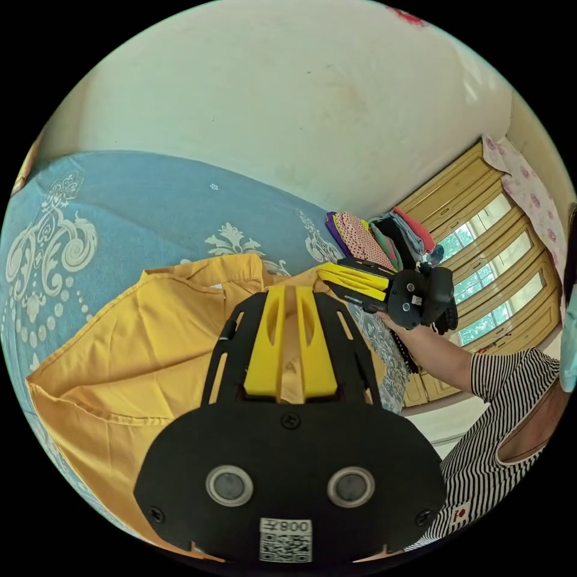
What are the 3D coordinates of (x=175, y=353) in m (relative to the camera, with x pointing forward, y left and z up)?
(0.208, 0.170, -0.088)

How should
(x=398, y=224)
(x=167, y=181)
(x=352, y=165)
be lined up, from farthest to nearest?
(x=398, y=224)
(x=352, y=165)
(x=167, y=181)

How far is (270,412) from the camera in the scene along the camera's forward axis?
0.050m

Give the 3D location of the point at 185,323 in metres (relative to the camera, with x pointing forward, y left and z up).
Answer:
(0.225, 0.159, -0.044)

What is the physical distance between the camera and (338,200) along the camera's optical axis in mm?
1196

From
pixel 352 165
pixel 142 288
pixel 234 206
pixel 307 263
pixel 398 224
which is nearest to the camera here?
pixel 142 288

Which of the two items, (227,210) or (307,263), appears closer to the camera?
(227,210)

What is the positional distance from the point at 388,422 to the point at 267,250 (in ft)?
1.739

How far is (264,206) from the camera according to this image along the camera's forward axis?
2.109 ft

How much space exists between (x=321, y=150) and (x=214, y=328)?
992 millimetres

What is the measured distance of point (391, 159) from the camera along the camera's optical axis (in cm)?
90.7

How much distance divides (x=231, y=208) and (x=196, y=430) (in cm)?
58.8

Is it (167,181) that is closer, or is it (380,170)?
(167,181)

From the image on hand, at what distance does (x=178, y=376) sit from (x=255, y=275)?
0.947 ft

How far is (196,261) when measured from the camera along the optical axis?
1.064 feet

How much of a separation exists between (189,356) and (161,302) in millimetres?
93

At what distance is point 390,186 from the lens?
4.069ft

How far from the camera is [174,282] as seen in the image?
0.247m

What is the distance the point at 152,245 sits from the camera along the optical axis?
0.922 feet

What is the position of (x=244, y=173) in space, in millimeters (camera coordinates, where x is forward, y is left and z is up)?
(676, 220, 581)

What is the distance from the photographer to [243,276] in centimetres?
39.7

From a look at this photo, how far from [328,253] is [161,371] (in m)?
0.820

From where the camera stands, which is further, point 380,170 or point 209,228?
point 380,170
